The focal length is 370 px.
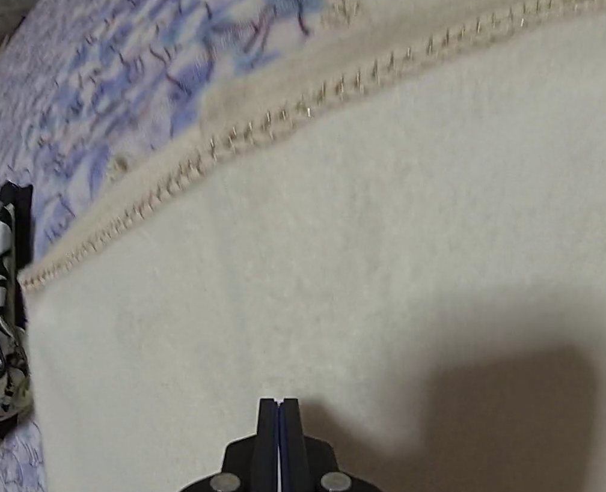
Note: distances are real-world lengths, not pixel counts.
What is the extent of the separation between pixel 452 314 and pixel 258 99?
0.458 ft

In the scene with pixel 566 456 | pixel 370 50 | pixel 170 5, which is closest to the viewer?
pixel 566 456

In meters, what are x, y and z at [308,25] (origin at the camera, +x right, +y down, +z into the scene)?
(0.006, -0.135, 0.195)

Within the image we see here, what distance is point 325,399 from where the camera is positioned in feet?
0.476

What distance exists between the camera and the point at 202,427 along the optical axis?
16.7cm

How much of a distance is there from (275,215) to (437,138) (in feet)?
0.269

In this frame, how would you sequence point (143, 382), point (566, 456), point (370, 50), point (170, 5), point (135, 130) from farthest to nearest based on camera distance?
1. point (170, 5)
2. point (135, 130)
3. point (143, 382)
4. point (370, 50)
5. point (566, 456)

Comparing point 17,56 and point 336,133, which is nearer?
point 336,133

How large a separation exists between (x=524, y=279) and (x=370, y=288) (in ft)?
0.207

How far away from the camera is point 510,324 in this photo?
12.2 centimetres

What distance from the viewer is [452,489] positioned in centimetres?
11.4

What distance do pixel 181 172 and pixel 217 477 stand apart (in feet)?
0.561

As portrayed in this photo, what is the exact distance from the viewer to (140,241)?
0.210 meters

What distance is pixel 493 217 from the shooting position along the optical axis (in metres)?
0.133

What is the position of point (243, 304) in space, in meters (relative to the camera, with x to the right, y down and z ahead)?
(-0.028, 0.027, 0.171)

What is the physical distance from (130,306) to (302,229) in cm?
11.9

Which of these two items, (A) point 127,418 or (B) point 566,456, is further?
(A) point 127,418

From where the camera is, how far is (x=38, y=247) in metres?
0.330

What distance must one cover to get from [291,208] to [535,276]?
109 mm

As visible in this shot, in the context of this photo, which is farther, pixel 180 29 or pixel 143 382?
pixel 180 29

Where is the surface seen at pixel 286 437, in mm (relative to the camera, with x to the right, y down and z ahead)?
(-4, 52, 91)

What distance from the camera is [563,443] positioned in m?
0.100

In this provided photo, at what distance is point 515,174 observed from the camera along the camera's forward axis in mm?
131
